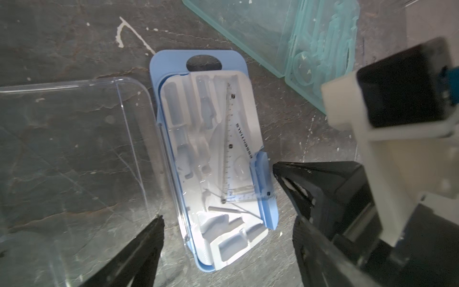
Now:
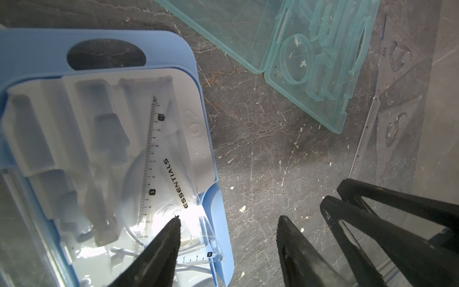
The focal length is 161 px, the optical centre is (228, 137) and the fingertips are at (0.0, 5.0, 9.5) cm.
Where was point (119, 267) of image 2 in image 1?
[207, 201]
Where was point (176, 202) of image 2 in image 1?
[244, 154]
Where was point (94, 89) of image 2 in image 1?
[200, 82]
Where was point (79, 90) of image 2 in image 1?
[196, 81]
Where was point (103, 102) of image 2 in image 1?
[205, 89]
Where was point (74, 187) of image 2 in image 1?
[189, 139]
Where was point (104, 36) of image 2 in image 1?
[201, 53]
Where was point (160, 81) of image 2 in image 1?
[232, 78]
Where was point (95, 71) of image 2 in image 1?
[202, 71]
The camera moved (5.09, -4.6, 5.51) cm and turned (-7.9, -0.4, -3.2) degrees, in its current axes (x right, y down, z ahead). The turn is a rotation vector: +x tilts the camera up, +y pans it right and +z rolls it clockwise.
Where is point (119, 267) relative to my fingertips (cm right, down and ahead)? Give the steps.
Match in image 1: (207, 201)
Lens distortion: small
Without the rotation = (207, 201) rotated by (7.9, 0.4, 3.2) degrees = (206, 175)
Parallax in y = 175 − 267 = -92 px
Pixels from centre = 175 − 137 = 38 px
Depth = (focal length × move down − pixels from centre × move ahead) / parallax = (161 × (-4.6) − 38 × 5.51) / (-92) = (-740.6 − 209.38) / (-92) = -949.98 / (-92) = 10.3 cm
Right of the camera ≈ -7.0 cm
Down from the camera ≈ 7.8 cm
From the fingertips = (right, down, depth) − fingertips = (-7.0, 7.8, 10.3) − (0.0, 5.0, 9.5) = (-7.0, 2.8, 0.8) cm
If I closed now, would that point be between the fingertips? no
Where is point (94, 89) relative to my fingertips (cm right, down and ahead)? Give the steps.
Match in image 1: (200, 82)
Lens distortion: small
Without the rotation = (200, 82) rotated by (7.9, 0.4, 3.2) degrees = (203, 54)
Parallax in x = 203 − 94 = 109 px
Pixels from centre = 203 − 228 = -25 px
Depth = (focal length × move right − pixels from centre × move ahead) / parallax = (161 × 5.09 − (-25) × 5.51) / 109 = (819.49 − (-137.75)) / 109 = 957.24 / 109 = 8.8 cm
Right of the camera ≈ -7.4 cm
Down from the camera ≈ -2.4 cm
From the fingertips = (right, down, depth) − fingertips = (-7.4, -2.4, 8.8) − (0.0, 5.0, 9.5) = (-7.4, -7.4, -0.7) cm
If I closed now, would that point be between the fingertips? no
